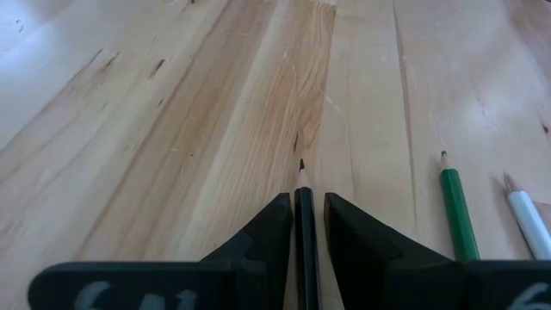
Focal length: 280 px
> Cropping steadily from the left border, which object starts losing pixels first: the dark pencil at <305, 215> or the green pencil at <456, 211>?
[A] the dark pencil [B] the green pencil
A
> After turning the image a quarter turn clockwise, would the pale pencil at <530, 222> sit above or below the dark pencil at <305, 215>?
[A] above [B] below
B
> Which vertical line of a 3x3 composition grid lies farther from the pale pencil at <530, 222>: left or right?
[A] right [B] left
B
